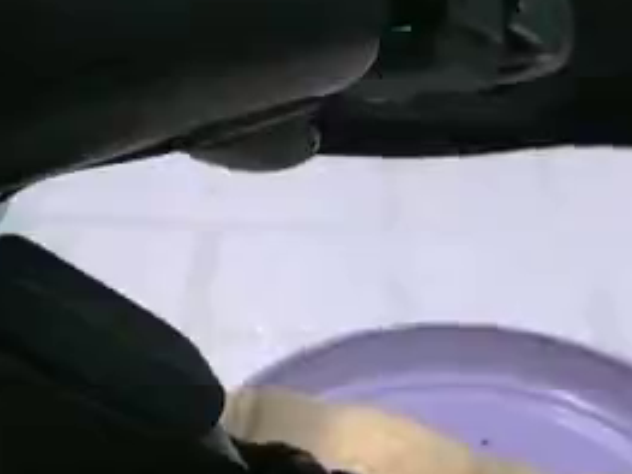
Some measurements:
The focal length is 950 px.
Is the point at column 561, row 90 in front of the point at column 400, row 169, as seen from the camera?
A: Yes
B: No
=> B
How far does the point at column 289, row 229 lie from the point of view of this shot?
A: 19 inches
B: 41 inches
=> A
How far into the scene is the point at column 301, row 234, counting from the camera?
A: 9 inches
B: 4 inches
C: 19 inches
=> C
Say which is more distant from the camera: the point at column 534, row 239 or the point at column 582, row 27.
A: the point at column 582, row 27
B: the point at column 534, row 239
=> A
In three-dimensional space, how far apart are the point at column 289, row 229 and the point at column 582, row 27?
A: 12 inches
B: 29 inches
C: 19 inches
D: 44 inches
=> C
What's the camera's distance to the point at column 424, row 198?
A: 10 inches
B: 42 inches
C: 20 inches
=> C
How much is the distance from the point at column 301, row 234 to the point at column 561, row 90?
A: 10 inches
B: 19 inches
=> B
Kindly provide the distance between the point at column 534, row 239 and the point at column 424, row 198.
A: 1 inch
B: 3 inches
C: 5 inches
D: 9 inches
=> B
